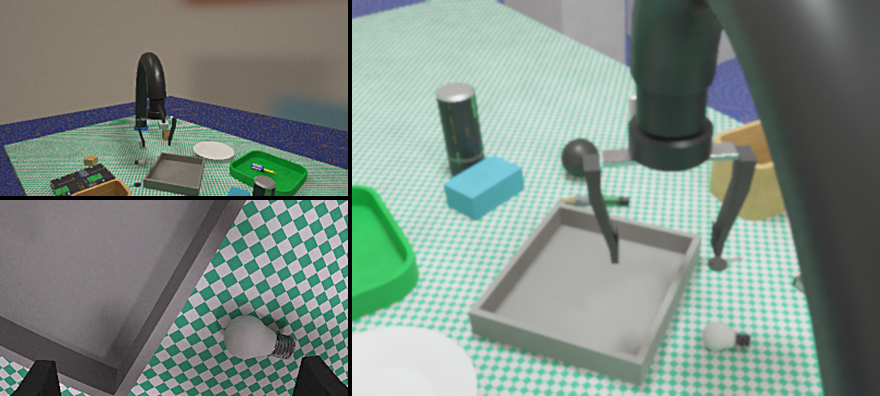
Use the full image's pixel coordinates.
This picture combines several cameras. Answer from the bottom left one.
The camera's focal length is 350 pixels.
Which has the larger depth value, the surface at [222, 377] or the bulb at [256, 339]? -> It's the surface at [222, 377].
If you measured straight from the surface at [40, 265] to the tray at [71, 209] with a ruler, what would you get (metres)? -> It comes to 0.043 m.
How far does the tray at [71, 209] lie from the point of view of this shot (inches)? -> Depth: 7.7 in.
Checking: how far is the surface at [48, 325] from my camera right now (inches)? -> About 9.0 in from the camera.
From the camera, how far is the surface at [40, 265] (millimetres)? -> The surface at [40, 265] sits about 208 mm away.
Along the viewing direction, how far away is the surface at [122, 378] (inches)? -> Roughly 8.6 in.
